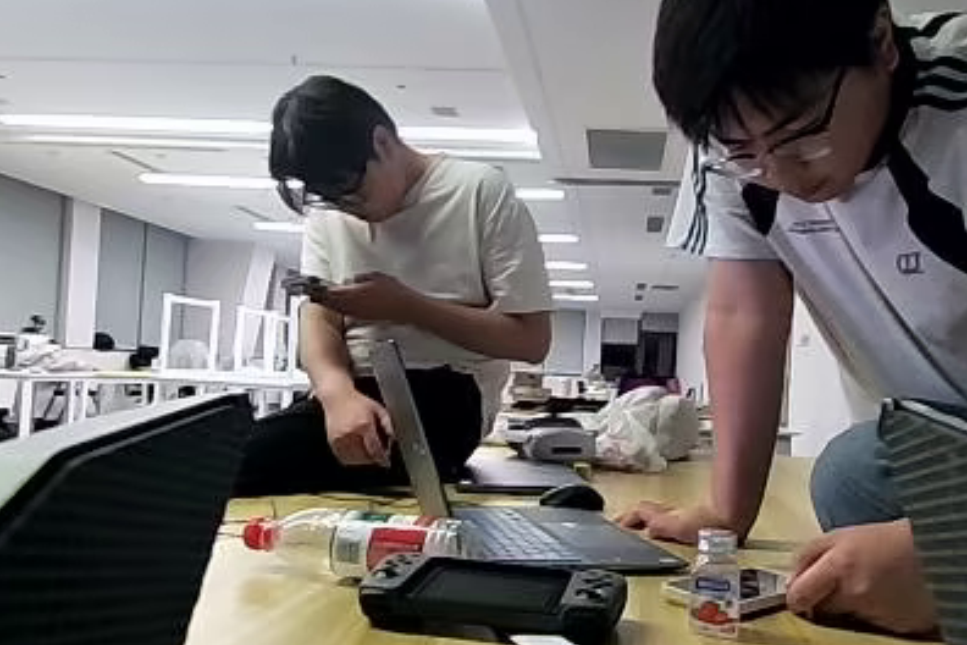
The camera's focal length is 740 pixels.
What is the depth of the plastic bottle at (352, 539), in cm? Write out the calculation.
True size ≈ 5.9 cm
Opposite edges: (352, 511), (352, 577)
Size in pixels = 577 - 511 = 66 px
Distance from the camera = focal length × true size / size in pixels = 740 × 5.9 / 66 = 66.2 cm
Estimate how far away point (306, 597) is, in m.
0.618
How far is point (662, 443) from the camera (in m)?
1.725
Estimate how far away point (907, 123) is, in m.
0.762
